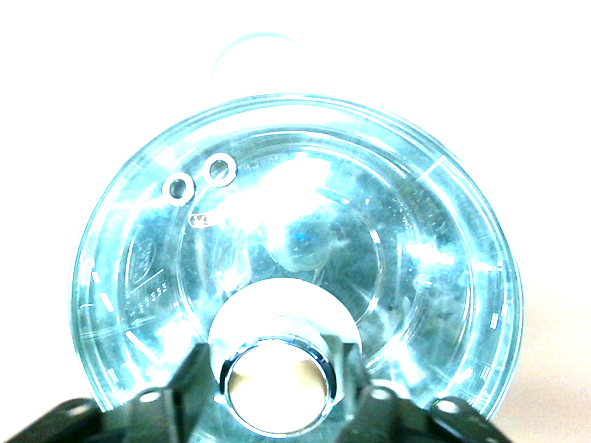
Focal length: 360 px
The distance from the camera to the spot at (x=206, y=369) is 14.8 centimeters.
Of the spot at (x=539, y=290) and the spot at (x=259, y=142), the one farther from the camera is the spot at (x=539, y=290).
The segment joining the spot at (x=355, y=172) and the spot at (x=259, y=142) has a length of 5.4 centimeters.
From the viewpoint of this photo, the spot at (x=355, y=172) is 19.5 centimeters away.
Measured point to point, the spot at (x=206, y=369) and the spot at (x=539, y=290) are 30.8 centimeters apart.
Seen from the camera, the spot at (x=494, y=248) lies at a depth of 18.0 centimeters.
